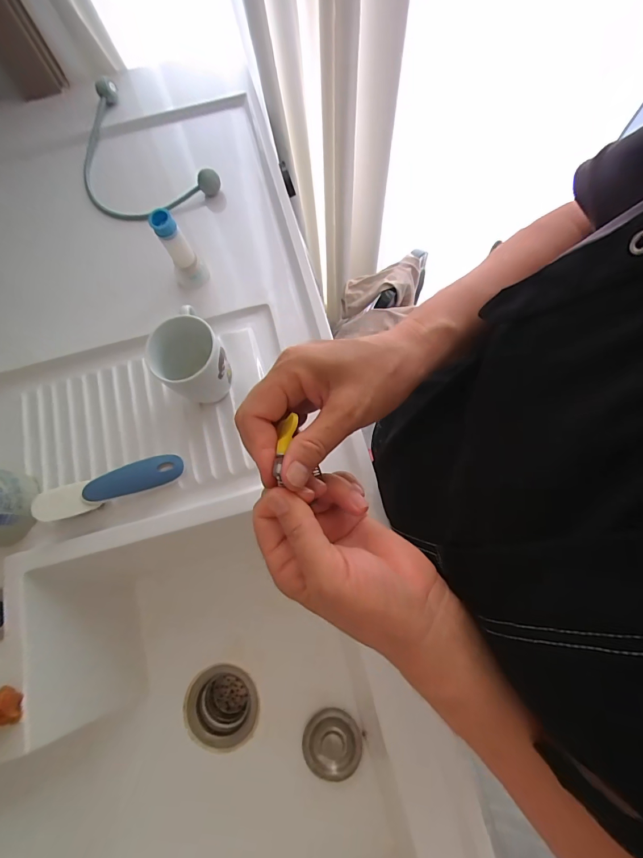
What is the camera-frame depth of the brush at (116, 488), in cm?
45.3
